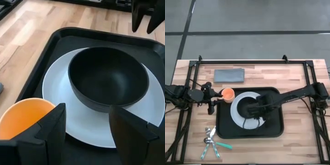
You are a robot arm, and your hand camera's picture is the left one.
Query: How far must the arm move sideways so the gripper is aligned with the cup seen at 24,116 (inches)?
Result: left by 3.3in
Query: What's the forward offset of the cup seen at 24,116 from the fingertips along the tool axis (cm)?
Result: 9.5cm
